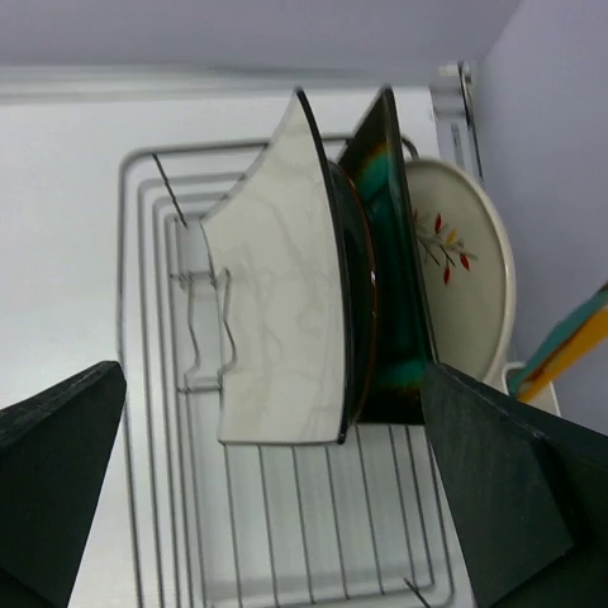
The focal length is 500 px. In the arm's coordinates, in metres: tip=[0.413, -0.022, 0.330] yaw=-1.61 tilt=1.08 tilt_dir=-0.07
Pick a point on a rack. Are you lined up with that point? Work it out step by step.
Rack: at (246, 526)
Where the gripper would land, going straight down: (257, 398)
Gap right in the image: about -0.009 m
Gap up in the image: about -0.108 m
Image right, in the arm's axes = (cos(yaw), sin(yaw)) = (cos(-1.61), sin(-1.61)) = (-0.039, -0.999)
Image up, in the arm's axes = (-sin(yaw), cos(yaw)) = (0.999, -0.039)
Move = gap right * image right + gap up * image up = -0.009 * (-0.039, -0.999) + (-0.108) * (0.999, -0.039) = (-0.108, 0.013) m
New position = tip + move = (0.413, -0.022) + (-0.108, 0.013) = (0.305, -0.009) m
Length of the move = sqrt((-0.108)^2 + 0.013^2) = 0.109 m
Lined up (within 0.02 m)? 0.109 >= 0.02, so no
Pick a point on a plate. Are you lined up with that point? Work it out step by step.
Plate: at (466, 253)
Where the gripper would land, going straight down: (257, 398)
Gap right in the image: about 0.141 m
Gap up in the image: about 0.095 m
Image right, in the arm's axes = (cos(yaw), sin(yaw)) = (cos(-1.61), sin(-1.61)) = (-0.039, -0.999)
Image up, in the arm's axes = (-sin(yaw), cos(yaw)) = (0.999, -0.039)
Move = gap right * image right + gap up * image up = 0.141 * (-0.039, -0.999) + 0.095 * (0.999, -0.039) = (0.089, -0.145) m
New position = tip + move = (0.413, -0.022) + (0.089, -0.145) = (0.502, -0.167) m
Length of the move = sqrt(0.089^2 + (-0.145)^2) = 0.170 m
Lined up (within 0.02 m)? 0.170 >= 0.02, so no
